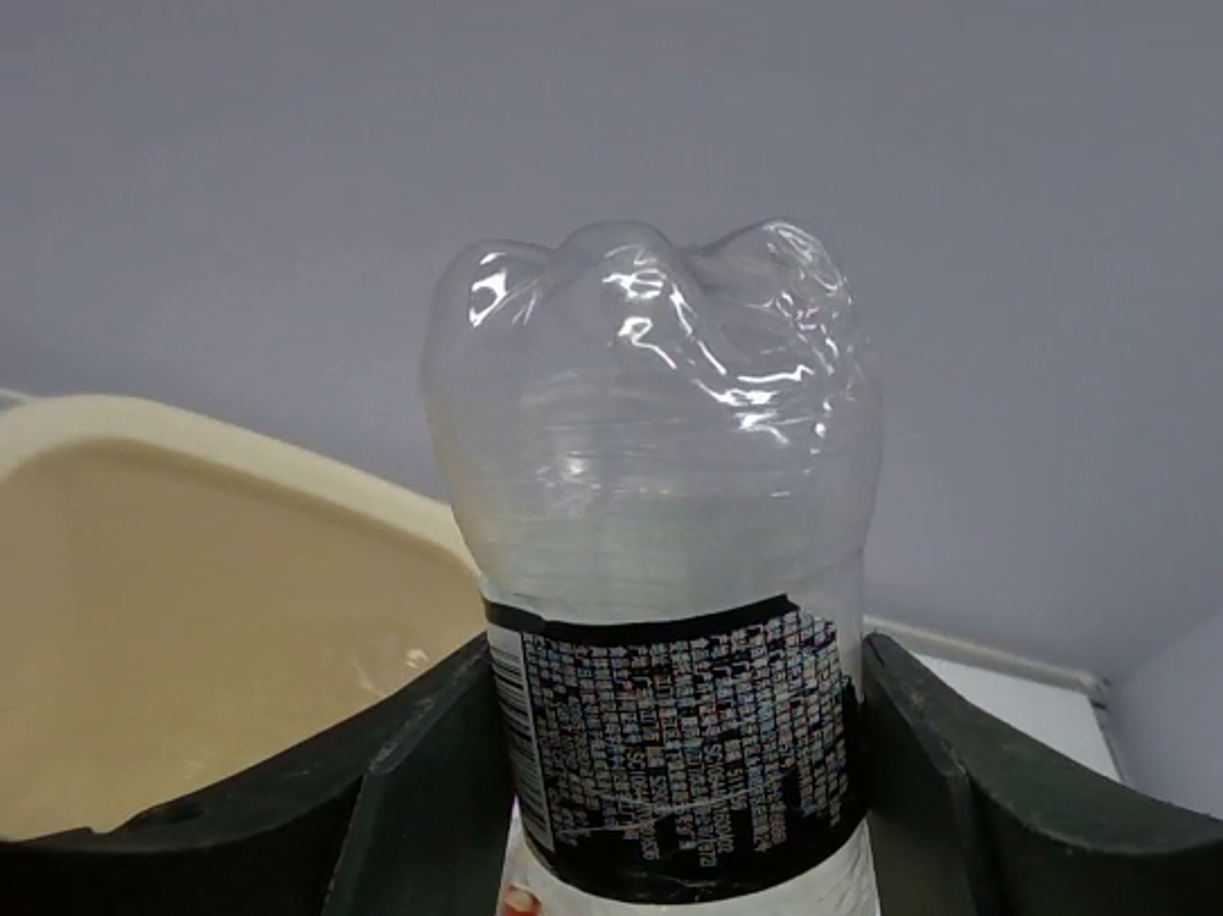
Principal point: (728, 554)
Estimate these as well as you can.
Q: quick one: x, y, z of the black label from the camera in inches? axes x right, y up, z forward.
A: (-0.2, -1.0, 4.6)
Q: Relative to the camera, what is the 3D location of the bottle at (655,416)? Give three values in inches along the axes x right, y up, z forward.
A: (-0.4, 0.7, 4.5)
